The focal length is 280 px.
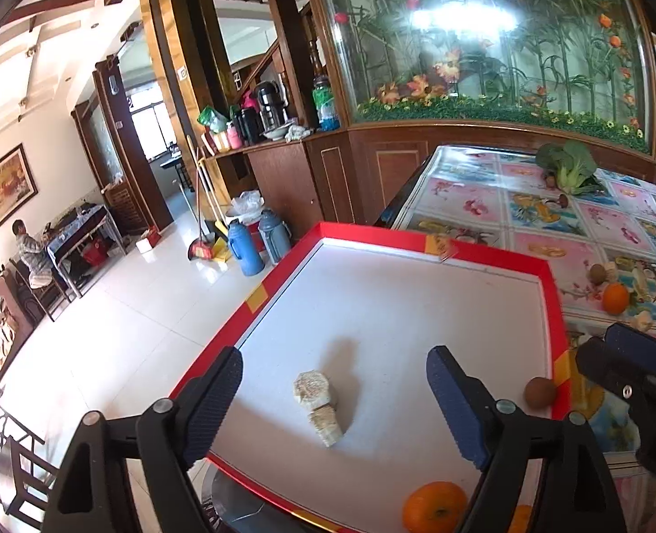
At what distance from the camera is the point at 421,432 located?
0.480ft

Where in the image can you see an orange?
(435, 510)

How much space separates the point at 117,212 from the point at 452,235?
4423 mm

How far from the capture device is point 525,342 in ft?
0.59

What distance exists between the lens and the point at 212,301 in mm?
1608

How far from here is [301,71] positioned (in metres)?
1.27

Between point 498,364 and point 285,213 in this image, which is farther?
point 285,213

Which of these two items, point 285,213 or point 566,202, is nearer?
point 566,202

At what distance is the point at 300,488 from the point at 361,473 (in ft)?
0.13

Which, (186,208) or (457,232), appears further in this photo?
(186,208)

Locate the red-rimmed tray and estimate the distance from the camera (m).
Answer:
(551, 297), 0.187 m

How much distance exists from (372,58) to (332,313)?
1.43 meters

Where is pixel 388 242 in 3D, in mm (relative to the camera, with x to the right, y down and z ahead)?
(65, -27, 296)

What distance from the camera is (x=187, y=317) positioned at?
1540mm

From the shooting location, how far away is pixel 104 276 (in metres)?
2.46

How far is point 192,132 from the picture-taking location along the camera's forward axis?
168.5 cm

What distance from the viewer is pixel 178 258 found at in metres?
2.25

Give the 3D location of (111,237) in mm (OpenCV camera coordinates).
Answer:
(-2832, -415, 2816)

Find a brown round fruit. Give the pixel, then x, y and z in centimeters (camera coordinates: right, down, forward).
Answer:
[540,391], at (14.0, 8.2, 13.0)

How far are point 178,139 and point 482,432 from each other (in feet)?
7.74
